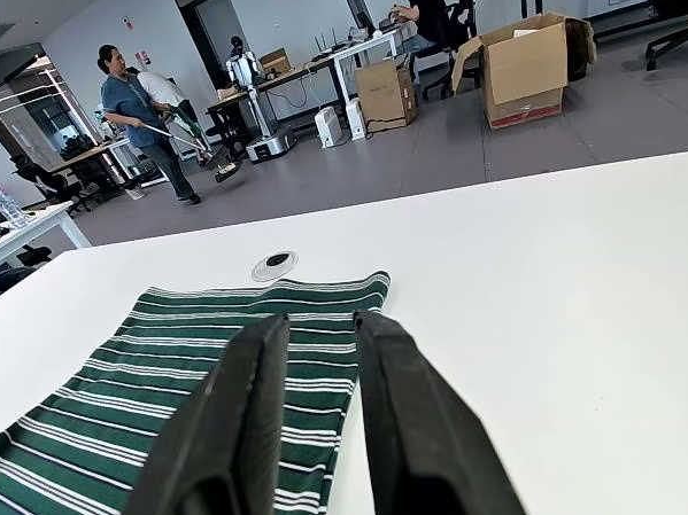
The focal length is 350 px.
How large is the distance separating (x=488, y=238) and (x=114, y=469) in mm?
374

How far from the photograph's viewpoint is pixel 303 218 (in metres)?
0.516

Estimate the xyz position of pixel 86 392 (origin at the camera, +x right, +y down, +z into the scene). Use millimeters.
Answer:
(-253, 133, 329)

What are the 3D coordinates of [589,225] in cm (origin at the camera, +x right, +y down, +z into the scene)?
(22.0, -2.8, 32.2)

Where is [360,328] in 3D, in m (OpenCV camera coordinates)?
(0.004, 0.018, 0.089)

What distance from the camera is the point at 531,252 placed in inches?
12.42

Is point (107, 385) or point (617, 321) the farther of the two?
point (107, 385)

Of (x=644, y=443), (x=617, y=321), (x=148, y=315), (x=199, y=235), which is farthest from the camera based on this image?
(x=199, y=235)

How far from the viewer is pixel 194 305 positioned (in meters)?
0.407

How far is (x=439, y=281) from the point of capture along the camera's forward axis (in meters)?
0.320

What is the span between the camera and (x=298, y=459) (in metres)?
0.208

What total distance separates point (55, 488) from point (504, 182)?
517 mm

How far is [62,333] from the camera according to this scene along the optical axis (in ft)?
1.503

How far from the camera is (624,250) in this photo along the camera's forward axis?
28.6 cm

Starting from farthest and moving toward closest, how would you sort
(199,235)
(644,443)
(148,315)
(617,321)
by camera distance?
(199,235), (148,315), (617,321), (644,443)

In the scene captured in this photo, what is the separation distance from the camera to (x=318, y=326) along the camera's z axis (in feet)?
1.027

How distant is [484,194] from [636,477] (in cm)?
31.6

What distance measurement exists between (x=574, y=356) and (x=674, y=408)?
0.174 feet

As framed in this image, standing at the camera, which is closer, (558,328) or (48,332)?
(558,328)

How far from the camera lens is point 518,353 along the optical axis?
0.237 meters

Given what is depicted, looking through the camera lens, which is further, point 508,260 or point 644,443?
point 508,260

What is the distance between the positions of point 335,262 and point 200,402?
13.30 inches

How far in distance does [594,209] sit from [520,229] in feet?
0.219
